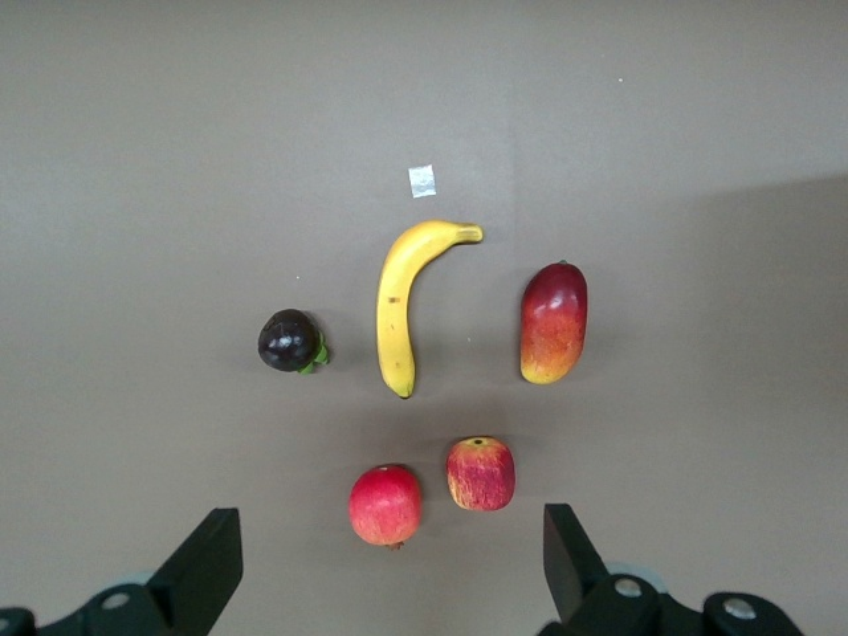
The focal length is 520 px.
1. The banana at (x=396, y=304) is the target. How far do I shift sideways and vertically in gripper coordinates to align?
Left 2.1 centimeters and up 5.1 centimeters.
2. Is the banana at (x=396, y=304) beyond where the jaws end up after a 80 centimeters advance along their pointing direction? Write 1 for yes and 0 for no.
0
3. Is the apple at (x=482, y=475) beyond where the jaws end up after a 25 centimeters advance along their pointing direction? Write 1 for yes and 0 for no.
1
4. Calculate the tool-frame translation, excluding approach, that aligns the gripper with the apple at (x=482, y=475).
Right 6.3 centimeters and down 11.5 centimeters.
